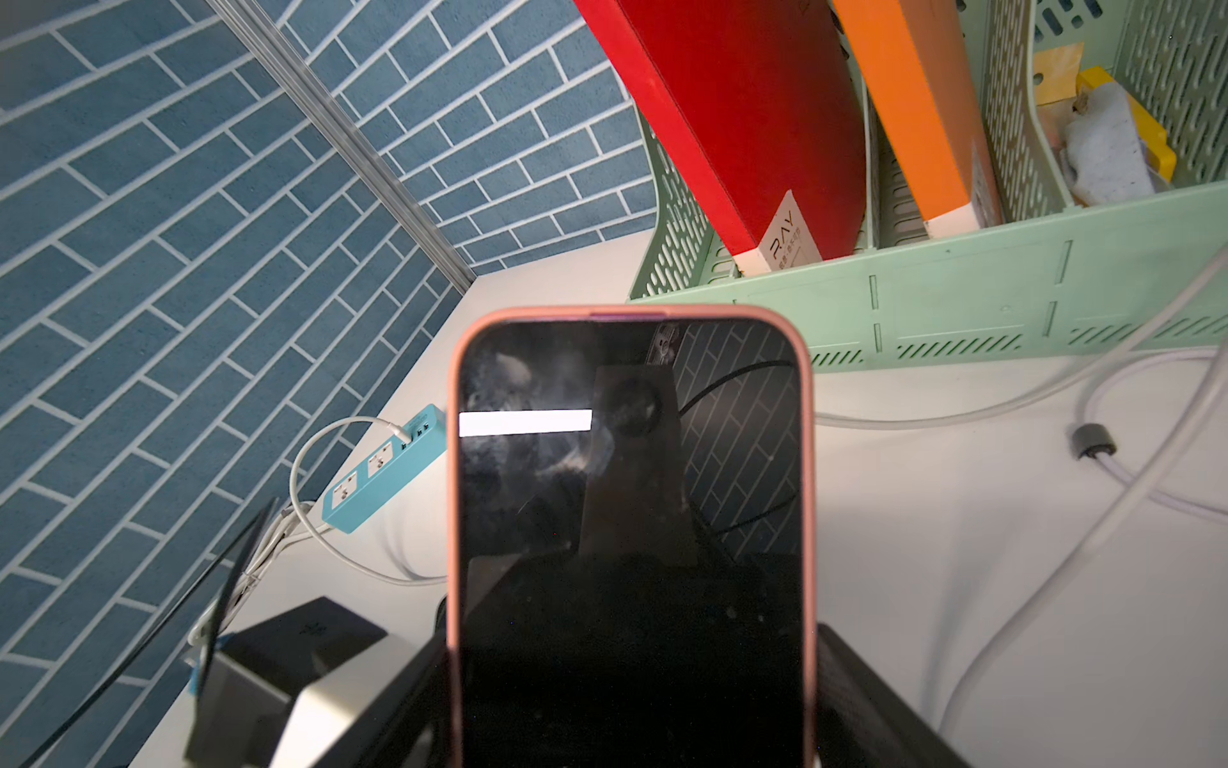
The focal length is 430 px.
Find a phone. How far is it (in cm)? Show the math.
Position in the image: (633, 433)
Edge pixels: (449, 536), (814, 536)
Span in pixels = 814 - 449 = 365 px
Physical span ≈ 6.8 cm
Distance from the camera = focal length · physical span / span in pixels = 430 · 6.8 / 365 = 8.0 cm
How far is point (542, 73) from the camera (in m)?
0.498
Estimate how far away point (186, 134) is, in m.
0.516
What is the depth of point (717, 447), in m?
0.080
